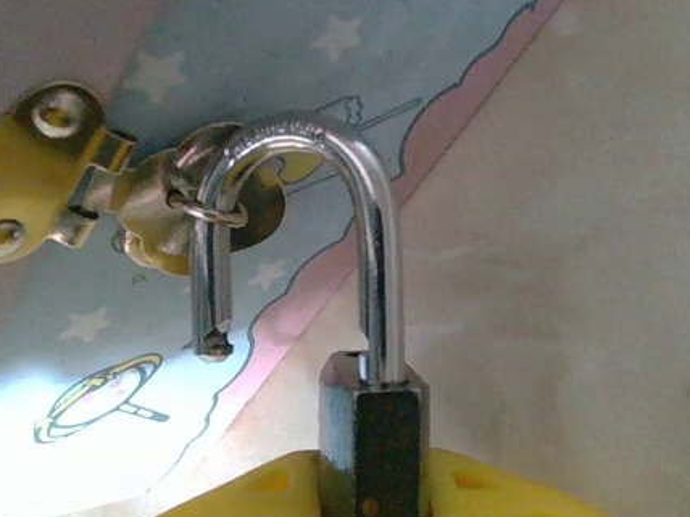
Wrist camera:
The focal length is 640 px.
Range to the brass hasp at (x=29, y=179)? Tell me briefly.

Close to 7 cm.

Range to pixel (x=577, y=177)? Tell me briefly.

Close to 10 cm.

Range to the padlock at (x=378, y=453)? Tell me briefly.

Close to 7 cm.

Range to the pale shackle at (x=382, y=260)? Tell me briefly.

Close to 8 cm.

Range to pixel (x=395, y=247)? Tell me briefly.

Close to 8 cm.

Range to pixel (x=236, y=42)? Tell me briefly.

Close to 7 cm.

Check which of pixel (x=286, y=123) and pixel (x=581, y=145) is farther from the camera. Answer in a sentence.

Pixel (x=581, y=145), it's more distant.

